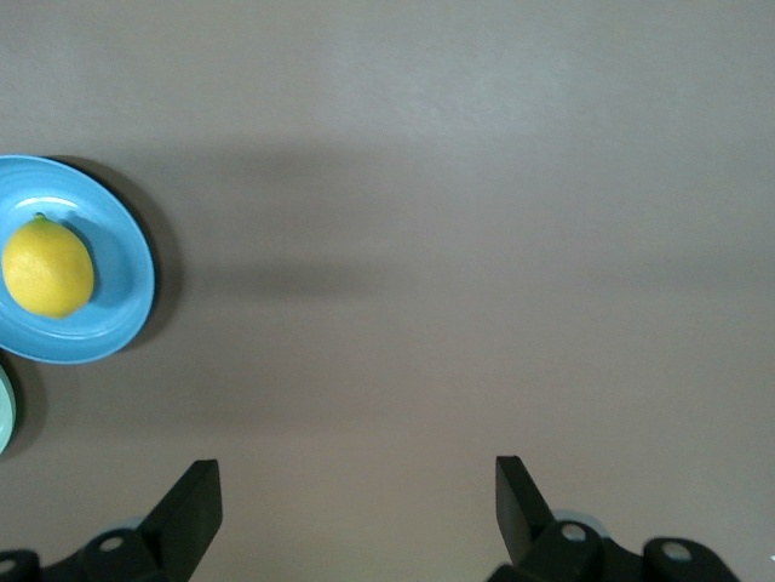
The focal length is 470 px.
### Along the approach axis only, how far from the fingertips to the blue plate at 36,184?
27.2 cm

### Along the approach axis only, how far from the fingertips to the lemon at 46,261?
24.1 cm

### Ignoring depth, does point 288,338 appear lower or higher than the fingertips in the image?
Higher

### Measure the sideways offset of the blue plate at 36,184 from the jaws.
30.4 cm left

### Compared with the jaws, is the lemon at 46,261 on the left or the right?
Left

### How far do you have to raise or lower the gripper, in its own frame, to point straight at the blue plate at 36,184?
12.6 cm up

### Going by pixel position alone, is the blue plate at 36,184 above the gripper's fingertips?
Yes

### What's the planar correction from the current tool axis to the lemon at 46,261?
27.8 cm left, 5.9 cm up

